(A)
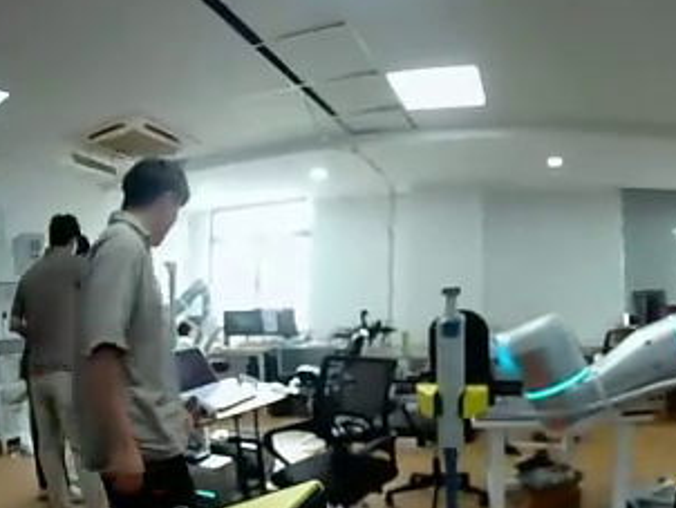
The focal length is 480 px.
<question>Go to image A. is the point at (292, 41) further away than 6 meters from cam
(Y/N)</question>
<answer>N</answer>
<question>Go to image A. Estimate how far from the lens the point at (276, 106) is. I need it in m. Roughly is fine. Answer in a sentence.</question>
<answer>Looking through the camera, the point at (276, 106) is about 3.5 meters away.</answer>
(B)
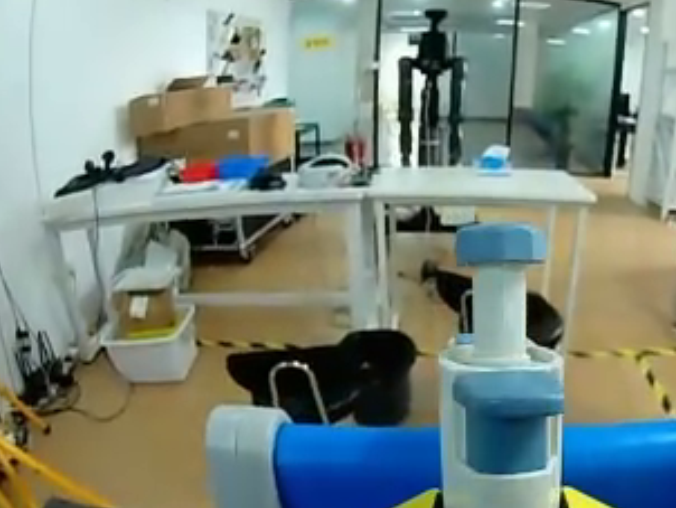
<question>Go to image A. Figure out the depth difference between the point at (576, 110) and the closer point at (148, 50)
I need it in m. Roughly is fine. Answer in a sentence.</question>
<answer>Depth-wise, the point at (576, 110) exceeds the point at (148, 50) by 0.7 meters.</answer>
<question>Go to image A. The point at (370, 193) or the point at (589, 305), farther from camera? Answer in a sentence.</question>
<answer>Of the point at (370, 193) and the point at (589, 305), the more distant from the viewpoint is the point at (370, 193).</answer>
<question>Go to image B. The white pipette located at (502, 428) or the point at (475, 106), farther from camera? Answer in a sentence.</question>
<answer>Given the white pipette located at (502, 428) and the point at (475, 106), the farther one from the lens is the point at (475, 106).</answer>
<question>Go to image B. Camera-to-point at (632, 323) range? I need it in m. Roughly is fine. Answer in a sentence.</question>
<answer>Measured from the camera, the point at (632, 323) is 2.0 meters away.</answer>
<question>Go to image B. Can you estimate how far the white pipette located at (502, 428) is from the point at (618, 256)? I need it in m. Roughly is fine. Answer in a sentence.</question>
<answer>A straight line from the point at (618, 256) to the white pipette located at (502, 428) would be 3.3 meters long.</answer>
